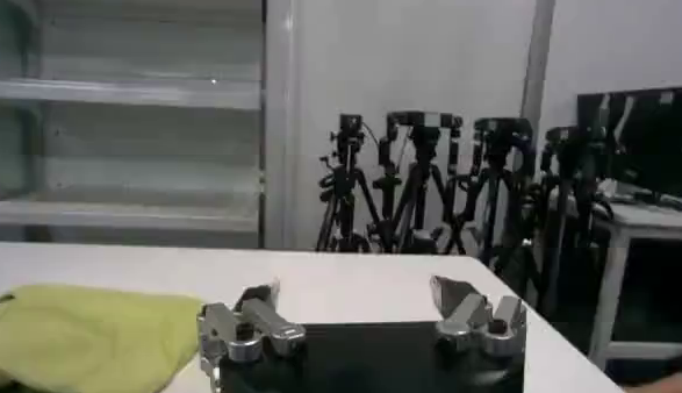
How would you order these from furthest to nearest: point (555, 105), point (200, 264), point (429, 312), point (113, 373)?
point (555, 105) → point (200, 264) → point (429, 312) → point (113, 373)

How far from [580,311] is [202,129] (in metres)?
1.548

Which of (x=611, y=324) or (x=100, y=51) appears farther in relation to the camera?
(x=100, y=51)

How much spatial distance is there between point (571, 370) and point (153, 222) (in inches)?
43.26

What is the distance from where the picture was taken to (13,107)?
1.384 m

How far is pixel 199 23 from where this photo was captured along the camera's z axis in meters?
1.460

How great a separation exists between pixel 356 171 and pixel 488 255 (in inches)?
21.04

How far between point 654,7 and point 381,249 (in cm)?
162.6

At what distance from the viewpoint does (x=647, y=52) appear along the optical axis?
5.559 ft

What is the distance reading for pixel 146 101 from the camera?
1.130 metres

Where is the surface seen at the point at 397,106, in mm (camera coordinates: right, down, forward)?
(252, -394, 1701)

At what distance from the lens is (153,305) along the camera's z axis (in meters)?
0.465

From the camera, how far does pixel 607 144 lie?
1201 mm

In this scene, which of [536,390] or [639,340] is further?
[639,340]

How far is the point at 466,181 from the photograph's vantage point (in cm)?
146.0

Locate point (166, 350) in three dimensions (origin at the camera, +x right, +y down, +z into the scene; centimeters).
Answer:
(-17.4, 15.3, 38.1)

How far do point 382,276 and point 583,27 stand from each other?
1687mm

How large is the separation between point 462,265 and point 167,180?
1220mm

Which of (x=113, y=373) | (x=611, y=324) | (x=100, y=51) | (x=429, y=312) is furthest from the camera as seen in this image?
(x=100, y=51)

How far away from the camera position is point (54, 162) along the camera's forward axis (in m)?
1.478

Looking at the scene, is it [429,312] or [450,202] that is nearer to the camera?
[429,312]

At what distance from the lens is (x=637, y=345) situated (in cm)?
129.3

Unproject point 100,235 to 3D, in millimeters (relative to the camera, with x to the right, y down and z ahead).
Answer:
(-924, 150, 1487)
